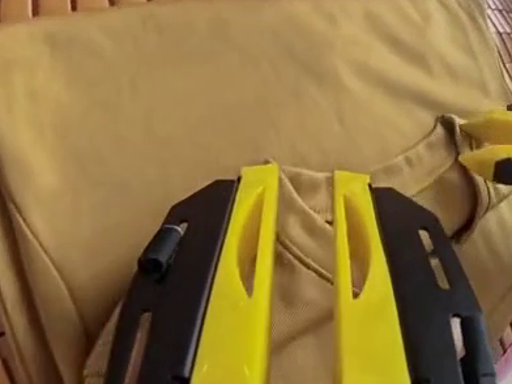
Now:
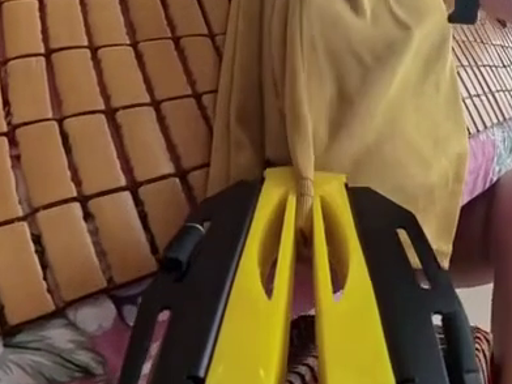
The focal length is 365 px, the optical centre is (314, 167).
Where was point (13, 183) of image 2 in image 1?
out of view
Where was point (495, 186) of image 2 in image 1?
out of view
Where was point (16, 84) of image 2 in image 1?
hidden
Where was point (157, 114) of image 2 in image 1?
hidden
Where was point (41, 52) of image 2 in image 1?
hidden
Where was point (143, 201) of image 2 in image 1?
out of view
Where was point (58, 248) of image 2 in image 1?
out of view
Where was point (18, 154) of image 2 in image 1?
out of view
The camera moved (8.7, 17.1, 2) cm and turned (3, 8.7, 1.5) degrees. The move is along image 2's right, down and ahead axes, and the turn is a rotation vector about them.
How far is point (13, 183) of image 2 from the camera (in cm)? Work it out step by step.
Match in image 1: out of view, so can't triangulate
Depth ≈ 13.8 cm
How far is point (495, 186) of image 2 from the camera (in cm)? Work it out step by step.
Match in image 1: out of view, so can't triangulate
Depth ≈ 48.8 cm
